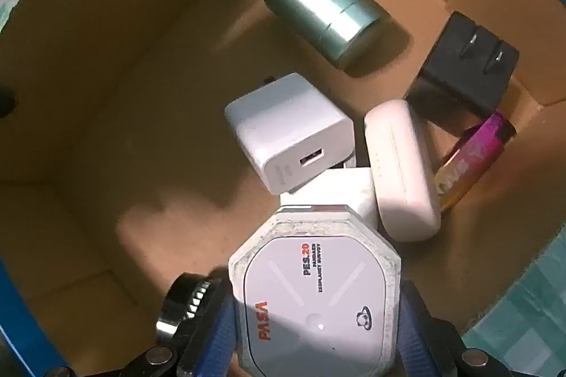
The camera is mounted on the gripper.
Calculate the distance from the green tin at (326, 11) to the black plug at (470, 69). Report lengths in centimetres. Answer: 7.8
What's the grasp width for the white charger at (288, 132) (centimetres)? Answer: 4.7
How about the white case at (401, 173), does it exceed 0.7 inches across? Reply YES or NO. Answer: YES
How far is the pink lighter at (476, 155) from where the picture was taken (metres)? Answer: 0.190
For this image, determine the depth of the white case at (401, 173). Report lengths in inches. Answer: 6.4
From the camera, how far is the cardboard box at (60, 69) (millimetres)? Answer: 164
